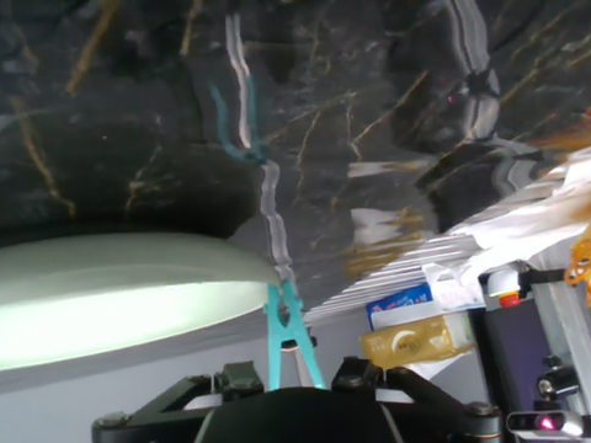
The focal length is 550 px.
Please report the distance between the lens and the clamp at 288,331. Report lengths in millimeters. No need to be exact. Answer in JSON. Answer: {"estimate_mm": 261}
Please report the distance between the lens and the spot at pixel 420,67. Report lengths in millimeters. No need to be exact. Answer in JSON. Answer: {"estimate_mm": 152}
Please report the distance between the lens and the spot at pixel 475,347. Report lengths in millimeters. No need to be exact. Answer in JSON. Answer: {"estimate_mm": 818}
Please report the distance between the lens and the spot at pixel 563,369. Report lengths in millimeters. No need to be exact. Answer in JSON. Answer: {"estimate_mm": 567}
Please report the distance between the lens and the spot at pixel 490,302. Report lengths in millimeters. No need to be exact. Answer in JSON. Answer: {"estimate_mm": 812}
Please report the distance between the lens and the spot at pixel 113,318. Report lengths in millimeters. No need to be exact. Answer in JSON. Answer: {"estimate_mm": 340}
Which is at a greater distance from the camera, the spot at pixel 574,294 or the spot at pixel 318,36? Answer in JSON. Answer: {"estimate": "spot at pixel 574,294"}
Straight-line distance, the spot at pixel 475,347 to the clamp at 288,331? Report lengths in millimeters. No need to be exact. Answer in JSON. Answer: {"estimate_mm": 633}
